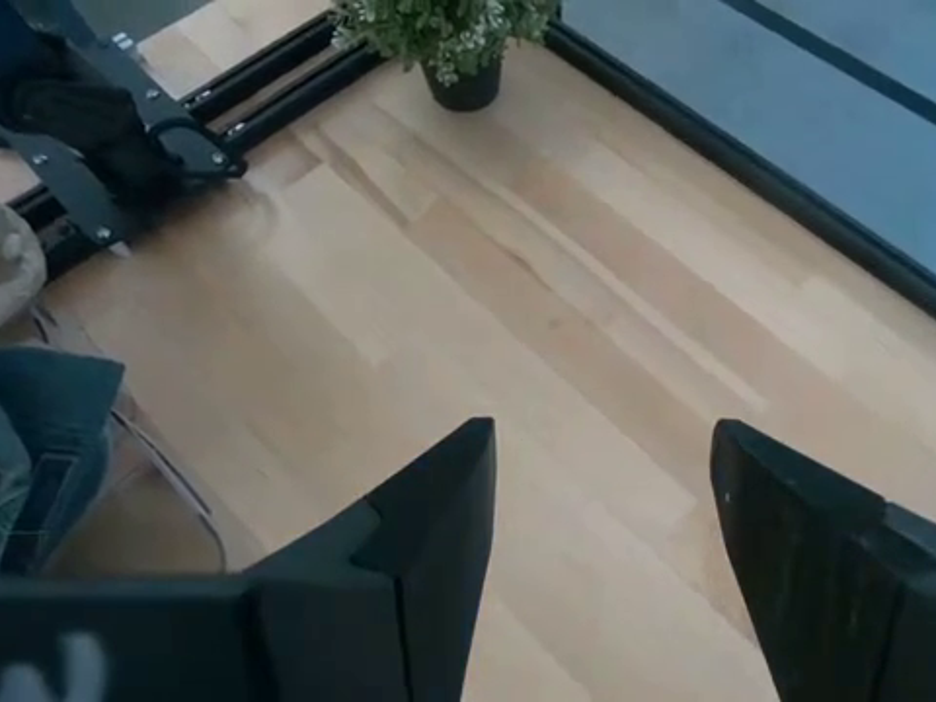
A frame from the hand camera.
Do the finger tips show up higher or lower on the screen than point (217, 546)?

higher

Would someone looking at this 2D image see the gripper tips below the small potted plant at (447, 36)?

yes

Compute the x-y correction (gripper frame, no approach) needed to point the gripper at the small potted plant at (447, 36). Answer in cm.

left 8.8 centimeters / up 10.7 centimeters

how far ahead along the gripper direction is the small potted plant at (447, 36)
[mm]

around 405 millimeters

